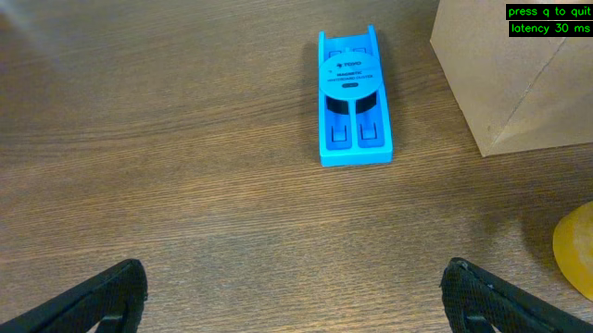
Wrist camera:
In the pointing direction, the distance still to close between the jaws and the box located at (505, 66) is 113 millimeters.
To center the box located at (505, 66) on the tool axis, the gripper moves 123 millimeters right and 49 millimeters up.
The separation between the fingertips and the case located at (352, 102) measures 164 millimeters.
